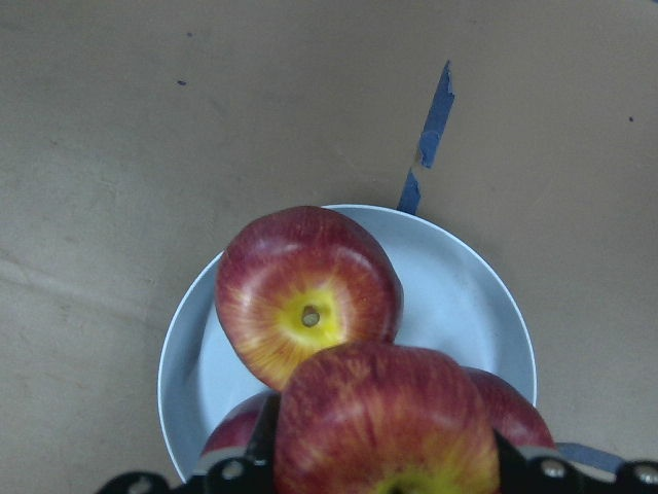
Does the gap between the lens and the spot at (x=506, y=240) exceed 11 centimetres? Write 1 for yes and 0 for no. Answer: 1
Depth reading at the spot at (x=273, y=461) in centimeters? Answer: Approximately 11.6 centimetres.
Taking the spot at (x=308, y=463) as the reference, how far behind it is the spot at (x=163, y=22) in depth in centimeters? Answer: Something like 12.1 centimetres.
